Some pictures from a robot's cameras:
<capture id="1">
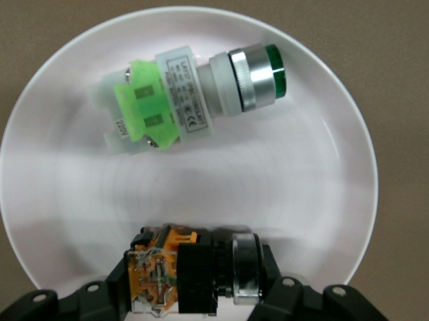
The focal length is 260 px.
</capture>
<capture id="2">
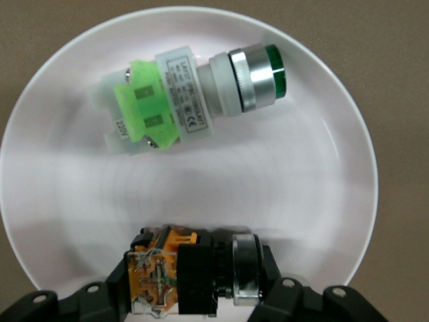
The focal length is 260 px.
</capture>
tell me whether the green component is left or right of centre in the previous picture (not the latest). left
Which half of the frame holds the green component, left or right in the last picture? left
